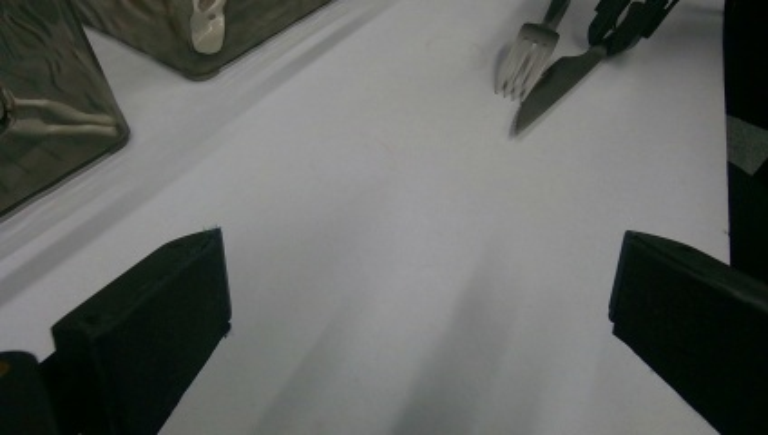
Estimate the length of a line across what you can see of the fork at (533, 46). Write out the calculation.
Physical size ≈ 2.3 cm
Endpoints: (516, 38), (550, 55)
Size in the image = √((550 - 516)² + (55 - 38)²) = 38 px
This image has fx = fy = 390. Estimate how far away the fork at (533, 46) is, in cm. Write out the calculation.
Depth = focal length × physical size / size in the image = 390 × 2.3 / 38 = 23.6 cm
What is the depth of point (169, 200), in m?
0.159
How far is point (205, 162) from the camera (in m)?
0.173
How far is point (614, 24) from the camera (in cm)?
27.5
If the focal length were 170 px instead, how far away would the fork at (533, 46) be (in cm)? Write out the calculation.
Depth = focal length × physical size / size in the image = 170 × 2.3 / 38 = 10.3 cm
